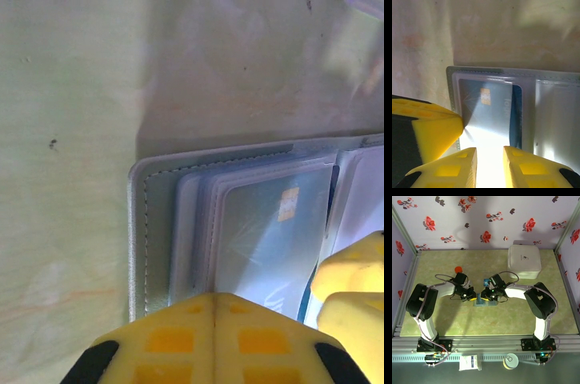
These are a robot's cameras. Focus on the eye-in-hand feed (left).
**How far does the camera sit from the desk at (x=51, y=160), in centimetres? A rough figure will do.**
6 centimetres

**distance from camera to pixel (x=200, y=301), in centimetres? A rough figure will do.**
8 centimetres

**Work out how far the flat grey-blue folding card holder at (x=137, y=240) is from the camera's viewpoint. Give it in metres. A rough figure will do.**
0.08 metres

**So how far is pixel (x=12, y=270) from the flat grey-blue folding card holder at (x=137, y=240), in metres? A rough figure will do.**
0.03 metres

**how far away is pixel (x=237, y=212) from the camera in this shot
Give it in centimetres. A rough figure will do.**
9 centimetres

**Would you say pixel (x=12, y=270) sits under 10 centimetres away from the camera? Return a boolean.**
true

